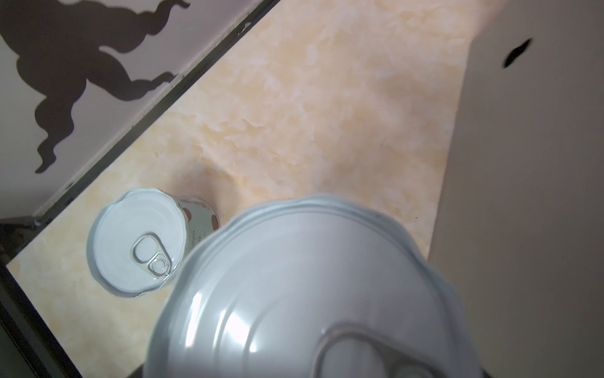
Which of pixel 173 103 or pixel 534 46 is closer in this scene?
pixel 534 46

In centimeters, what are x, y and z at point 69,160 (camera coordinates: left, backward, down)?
(29.6, -26.5, -2.3)

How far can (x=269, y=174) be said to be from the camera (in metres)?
0.23

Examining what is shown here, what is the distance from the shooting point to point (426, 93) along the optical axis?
0.783 feet

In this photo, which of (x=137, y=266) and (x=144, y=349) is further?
(x=144, y=349)

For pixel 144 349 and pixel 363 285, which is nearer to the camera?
pixel 363 285

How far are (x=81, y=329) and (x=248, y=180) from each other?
20.5cm

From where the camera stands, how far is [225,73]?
24.7cm

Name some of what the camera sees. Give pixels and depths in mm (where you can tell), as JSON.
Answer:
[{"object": "close can", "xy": [304, 294]}, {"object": "floor can", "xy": [140, 242], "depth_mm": 157}]

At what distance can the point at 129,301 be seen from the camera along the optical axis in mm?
206

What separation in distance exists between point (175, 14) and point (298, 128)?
199 mm

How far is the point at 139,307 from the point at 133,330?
0.063 ft

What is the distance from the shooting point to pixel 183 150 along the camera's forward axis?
0.23m

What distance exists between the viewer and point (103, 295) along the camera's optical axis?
208mm

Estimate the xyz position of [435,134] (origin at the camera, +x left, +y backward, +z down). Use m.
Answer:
(-0.142, -0.230, -0.046)

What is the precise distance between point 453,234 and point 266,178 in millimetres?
181

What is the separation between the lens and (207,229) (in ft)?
0.62

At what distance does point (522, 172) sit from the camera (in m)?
0.14
